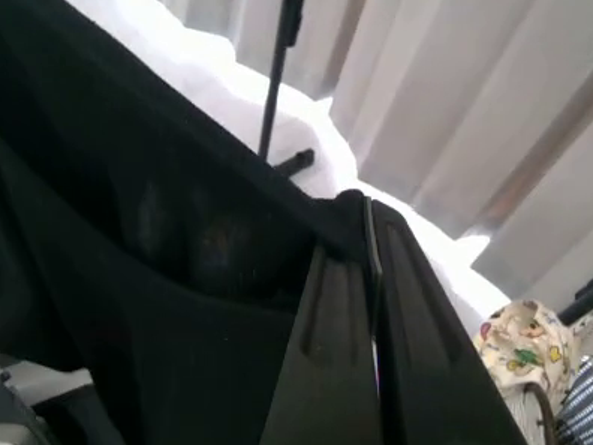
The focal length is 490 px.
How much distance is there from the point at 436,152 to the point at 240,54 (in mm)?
761

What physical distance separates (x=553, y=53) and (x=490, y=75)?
0.13 m

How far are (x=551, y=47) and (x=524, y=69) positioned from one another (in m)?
0.07

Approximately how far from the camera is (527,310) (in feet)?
2.18

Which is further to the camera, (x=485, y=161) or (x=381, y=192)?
(x=381, y=192)

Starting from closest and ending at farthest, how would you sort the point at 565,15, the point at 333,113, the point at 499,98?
the point at 565,15, the point at 499,98, the point at 333,113

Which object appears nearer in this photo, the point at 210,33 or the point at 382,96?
the point at 382,96

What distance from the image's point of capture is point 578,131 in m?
0.94

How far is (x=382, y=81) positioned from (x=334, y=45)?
215mm

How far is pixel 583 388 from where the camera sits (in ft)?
2.84

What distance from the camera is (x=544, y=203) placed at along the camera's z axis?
104.2 centimetres

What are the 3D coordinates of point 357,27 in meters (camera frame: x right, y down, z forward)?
(0.158, -0.505, 1.254)

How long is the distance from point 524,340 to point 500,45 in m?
0.62

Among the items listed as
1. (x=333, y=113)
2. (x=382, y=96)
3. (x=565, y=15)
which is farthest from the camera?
(x=333, y=113)

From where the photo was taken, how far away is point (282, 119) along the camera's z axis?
4.896ft

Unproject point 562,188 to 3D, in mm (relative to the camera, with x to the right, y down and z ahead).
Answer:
(561, -73, 997)

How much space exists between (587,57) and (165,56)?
1.20 meters

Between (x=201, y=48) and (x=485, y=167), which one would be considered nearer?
(x=485, y=167)

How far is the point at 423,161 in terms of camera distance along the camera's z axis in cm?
123.4

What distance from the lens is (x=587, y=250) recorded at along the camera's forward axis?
1.01 m

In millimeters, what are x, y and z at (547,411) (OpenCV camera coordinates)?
(309, 233, 579)

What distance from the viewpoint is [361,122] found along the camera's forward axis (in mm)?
1339

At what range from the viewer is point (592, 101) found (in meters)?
0.90
